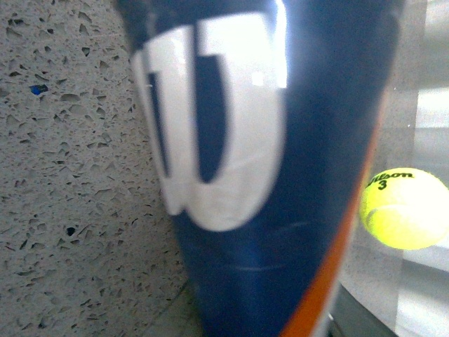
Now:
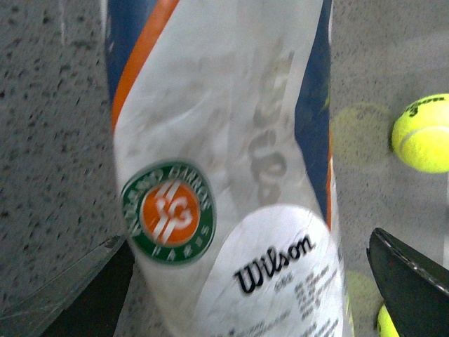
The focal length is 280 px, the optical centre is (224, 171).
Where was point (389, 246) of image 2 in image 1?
on the gripper
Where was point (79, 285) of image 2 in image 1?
on the gripper
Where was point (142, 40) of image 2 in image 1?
moved
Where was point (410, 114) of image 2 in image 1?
[379, 187]
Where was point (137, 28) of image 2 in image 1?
moved
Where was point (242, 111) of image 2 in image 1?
moved
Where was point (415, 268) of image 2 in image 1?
on the gripper
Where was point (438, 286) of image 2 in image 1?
on the gripper
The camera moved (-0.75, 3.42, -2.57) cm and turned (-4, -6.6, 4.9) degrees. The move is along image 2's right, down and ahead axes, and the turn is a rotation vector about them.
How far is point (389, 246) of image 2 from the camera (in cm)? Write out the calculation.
In image 1: it moves with the camera, so can't triangulate
Estimated depth ≈ 8.7 cm
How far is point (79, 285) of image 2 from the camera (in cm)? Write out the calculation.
In image 1: it moves with the camera, so can't triangulate
Estimated depth ≈ 6.9 cm
